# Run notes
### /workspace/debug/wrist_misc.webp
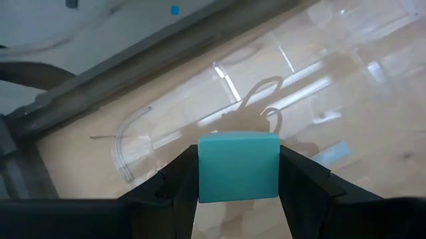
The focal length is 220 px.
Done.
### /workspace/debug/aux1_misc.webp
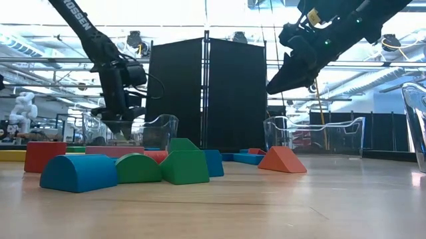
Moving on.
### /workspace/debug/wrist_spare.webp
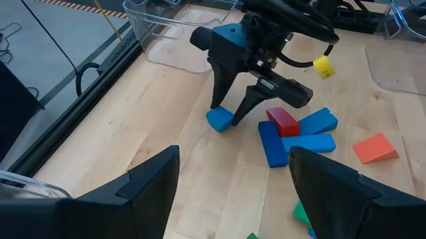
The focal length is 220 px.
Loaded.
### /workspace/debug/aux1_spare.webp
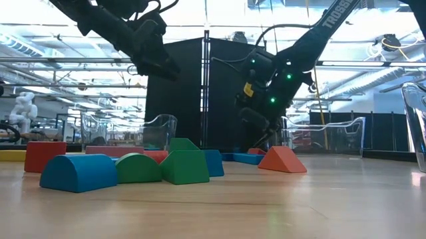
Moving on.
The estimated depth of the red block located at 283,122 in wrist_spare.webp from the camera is 0.322 metres.
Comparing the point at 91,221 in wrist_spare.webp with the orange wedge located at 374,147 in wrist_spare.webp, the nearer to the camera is the point at 91,221 in wrist_spare.webp.
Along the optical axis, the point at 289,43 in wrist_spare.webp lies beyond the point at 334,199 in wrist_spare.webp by 0.409 metres.
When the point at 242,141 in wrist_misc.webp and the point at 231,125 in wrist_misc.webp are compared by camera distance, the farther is the point at 231,125 in wrist_misc.webp.
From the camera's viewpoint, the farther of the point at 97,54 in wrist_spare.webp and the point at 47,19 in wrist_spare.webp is the point at 47,19 in wrist_spare.webp.
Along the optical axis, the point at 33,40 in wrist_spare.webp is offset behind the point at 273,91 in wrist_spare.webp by 1.869 metres.
